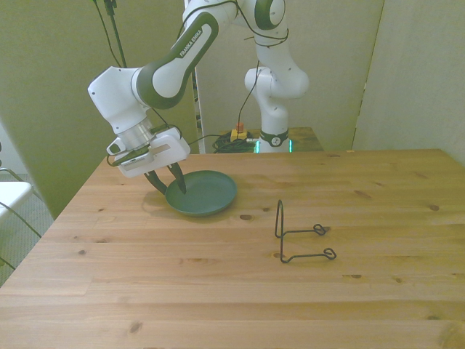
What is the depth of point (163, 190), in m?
0.787
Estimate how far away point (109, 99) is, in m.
0.617
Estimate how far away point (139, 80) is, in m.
0.581
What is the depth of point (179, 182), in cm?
75.3
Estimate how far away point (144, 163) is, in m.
0.726
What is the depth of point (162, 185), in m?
0.787
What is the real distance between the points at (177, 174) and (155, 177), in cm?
7.2
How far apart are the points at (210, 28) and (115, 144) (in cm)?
34.8
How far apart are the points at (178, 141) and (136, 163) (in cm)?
13.7
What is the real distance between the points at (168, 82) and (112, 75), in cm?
13.3
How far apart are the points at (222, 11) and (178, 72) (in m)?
0.219
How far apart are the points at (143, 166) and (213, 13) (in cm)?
40.9
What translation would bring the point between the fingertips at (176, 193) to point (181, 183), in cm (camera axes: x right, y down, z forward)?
2.1, -2.7, -3.7
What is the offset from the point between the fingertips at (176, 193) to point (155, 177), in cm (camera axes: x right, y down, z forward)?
-5.1, -4.2, -2.1
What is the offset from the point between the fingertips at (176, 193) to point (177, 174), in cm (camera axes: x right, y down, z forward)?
1.4, -5.2, -5.2
